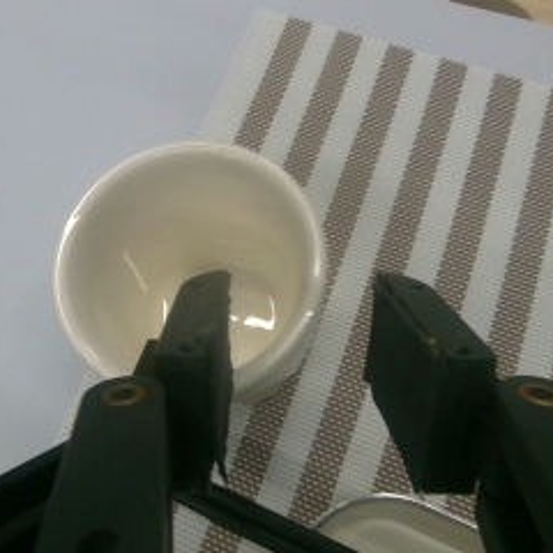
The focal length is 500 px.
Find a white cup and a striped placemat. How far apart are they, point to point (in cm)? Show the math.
White cup: at (197, 210), depth ≈ 14.0 cm
Striped placemat: at (498, 187), depth ≈ 19.0 cm
Gap in the image plane ≈ 11.0 cm
Depth gap = 19.0 − 14.0 = 5.0 cm
Total distance = √(gap in the image plane² + depth gap²) = √(11.0² + 5.0²) = 12.1 cm
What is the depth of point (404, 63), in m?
0.209
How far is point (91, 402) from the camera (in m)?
0.067
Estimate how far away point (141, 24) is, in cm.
22.5
